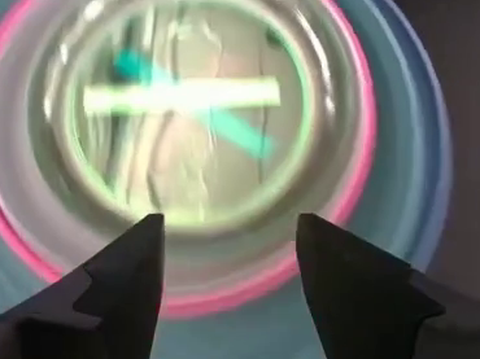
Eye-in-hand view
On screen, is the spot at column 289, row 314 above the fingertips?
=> no
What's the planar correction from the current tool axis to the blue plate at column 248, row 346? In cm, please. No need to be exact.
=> 2 cm to the right and 9 cm down
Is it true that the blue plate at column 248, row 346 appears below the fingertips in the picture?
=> yes
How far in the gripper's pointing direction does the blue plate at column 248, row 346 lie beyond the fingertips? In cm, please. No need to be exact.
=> ~6 cm
